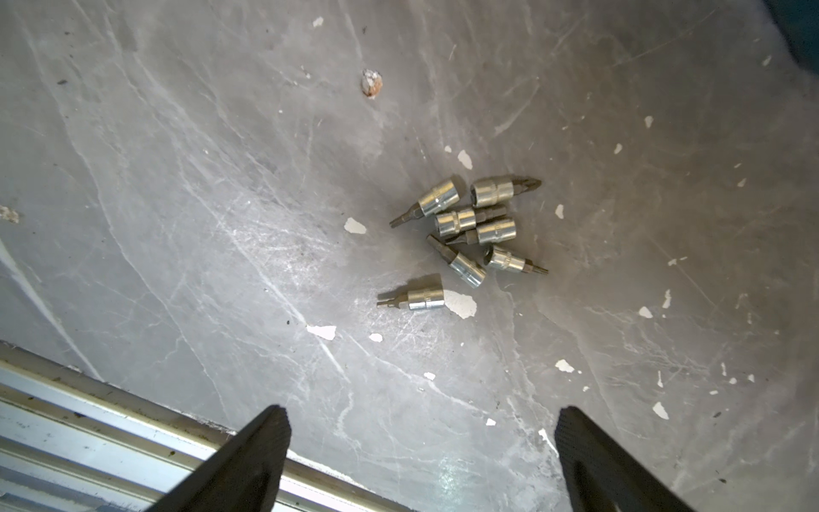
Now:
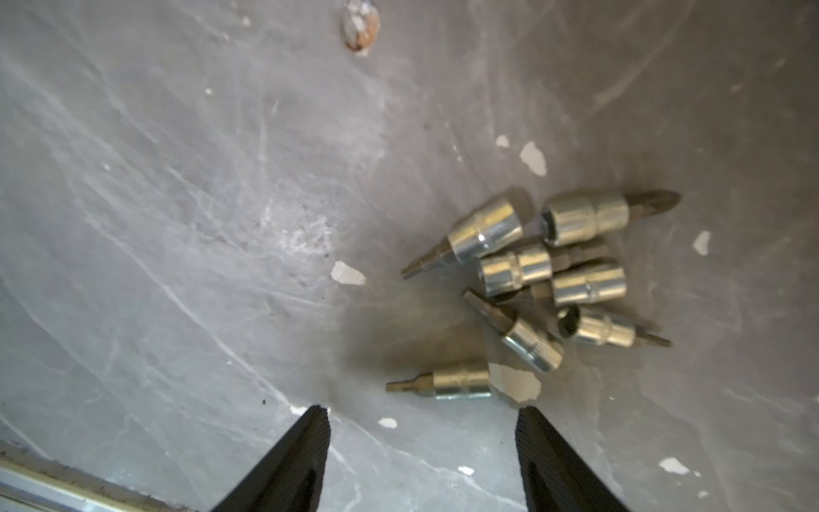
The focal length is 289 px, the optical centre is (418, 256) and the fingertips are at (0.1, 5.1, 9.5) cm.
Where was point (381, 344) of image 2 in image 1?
[374, 276]
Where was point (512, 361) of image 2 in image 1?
[458, 287]
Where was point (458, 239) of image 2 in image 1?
[424, 201]
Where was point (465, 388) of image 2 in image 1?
[428, 299]
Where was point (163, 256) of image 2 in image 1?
[232, 211]
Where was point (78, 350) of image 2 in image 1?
[152, 282]
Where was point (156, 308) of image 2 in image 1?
[220, 249]
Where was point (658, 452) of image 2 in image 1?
[553, 355]
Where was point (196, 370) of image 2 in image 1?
[241, 297]
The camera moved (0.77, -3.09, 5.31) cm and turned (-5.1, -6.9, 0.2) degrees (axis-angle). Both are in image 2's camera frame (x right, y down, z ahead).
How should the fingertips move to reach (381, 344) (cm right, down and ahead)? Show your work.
Match in image 1: (374, 276)
Lens distortion: small
With the camera's turn undone = (374, 276) rotated by (5.1, 6.9, -0.2) degrees = (409, 250)
Parallax in y = 250 - 344 = -94 px
Pixels from centre = 250 - 256 = -6 px
Depth = (focal length * move down - pixels from centre * move ahead) / parallax = (289 * (-3.09) - (-6) * 5.31) / (-94) = (-893.01 - (-31.86)) / (-94) = -861.15 / (-94) = 9.2 cm
Right of the camera ~ -1.2 cm
Down from the camera ~ 2.6 cm
Offset = (right, down, depth) - fingertips = (-1.2, 2.6, 9.2) - (0.1, 5.1, 9.5) = (-1.3, -2.5, -0.3) cm
If I closed now, would that point be between the fingertips? no
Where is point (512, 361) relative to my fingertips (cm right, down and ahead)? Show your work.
Match in image 1: (458, 287)
Lens distortion: small
With the camera's turn undone = (458, 287) rotated by (5.1, 6.9, -0.2) degrees = (494, 261)
Parallax in y = 261 - 361 = -100 px
Pixels from centre = 261 - 256 = 5 px
Depth = (focal length * move down - pixels from centre * move ahead) / parallax = (289 * (-3.09) - 5 * 5.31) / (-100) = (-893.01 - 26.55) / (-100) = -919.56 / (-100) = 9.2 cm
Right of the camera ~ 3.0 cm
Down from the camera ~ 3.1 cm
Offset = (right, down, depth) - fingertips = (3.0, 3.1, 9.2) - (0.1, 5.1, 9.5) = (2.9, -2.0, -0.3) cm
If I closed now, would that point be between the fingertips? no
